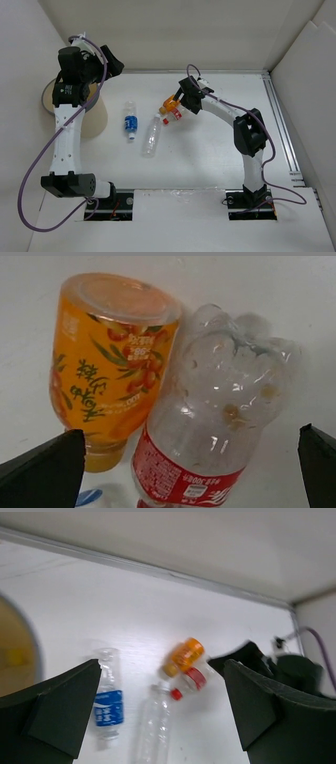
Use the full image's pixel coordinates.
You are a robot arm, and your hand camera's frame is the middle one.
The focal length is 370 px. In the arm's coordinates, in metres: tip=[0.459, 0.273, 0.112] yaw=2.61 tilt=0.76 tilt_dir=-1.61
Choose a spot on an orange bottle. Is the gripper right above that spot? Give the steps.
Orange bottle: at (104, 371)
Going straight down, the gripper lands at: (218, 416)
Offset right in the image ≈ -0.056 m
Offset up in the image ≈ 0.020 m
Image right, in the arm's axes = (cos(yaw), sin(yaw)) = (cos(2.61), sin(2.61)) = (-0.862, 0.507)
Image up, in the arm's axes = (-sin(yaw), cos(yaw)) = (-0.507, -0.862)
Move = offset right · image right + offset up · image up = -0.056 · (-0.862, 0.507) + 0.020 · (-0.507, -0.862) = (0.038, -0.046) m
Target = tip + move = (0.459, 0.273) + (0.038, -0.046) = (0.497, 0.227) m
Length of the move = √(0.038² + (-0.046)²) = 0.060 m
Lined up (within 0.02 m)? 0.060 ≥ 0.02, so no
